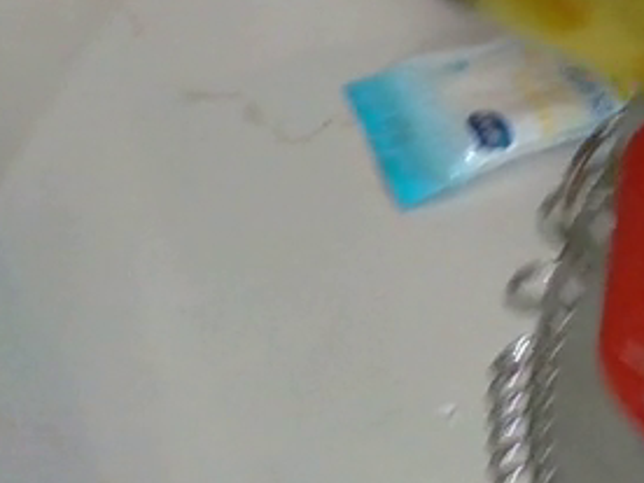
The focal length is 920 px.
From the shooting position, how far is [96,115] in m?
0.436

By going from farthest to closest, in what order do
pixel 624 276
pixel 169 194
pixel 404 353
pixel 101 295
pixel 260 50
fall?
pixel 260 50, pixel 169 194, pixel 101 295, pixel 404 353, pixel 624 276

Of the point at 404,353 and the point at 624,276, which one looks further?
the point at 404,353

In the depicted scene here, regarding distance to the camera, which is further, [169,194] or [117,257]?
[169,194]

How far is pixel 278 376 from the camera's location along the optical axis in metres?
0.312

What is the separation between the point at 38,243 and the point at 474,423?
0.193m

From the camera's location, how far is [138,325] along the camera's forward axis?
0.338 m

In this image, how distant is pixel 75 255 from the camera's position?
1.213 ft

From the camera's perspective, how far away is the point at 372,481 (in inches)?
10.96

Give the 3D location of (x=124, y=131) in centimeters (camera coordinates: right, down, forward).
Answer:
(-8.7, -4.9, 42.5)

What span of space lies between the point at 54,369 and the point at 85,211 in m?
0.083

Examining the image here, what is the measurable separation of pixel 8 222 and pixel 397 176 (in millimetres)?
160

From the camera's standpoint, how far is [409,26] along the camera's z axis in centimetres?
45.8

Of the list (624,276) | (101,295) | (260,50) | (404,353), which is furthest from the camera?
(260,50)

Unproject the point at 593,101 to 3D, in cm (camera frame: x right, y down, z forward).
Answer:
(11.3, -5.8, 37.4)

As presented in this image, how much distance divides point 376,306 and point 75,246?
0.415 ft

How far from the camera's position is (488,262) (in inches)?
13.26

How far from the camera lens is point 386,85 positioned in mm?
417

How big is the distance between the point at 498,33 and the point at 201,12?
15.7 cm

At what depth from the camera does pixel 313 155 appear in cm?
39.5

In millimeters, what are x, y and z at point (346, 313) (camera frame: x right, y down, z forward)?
(9, 26, 329)

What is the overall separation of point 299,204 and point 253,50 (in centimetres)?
11.9

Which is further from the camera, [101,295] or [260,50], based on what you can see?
[260,50]
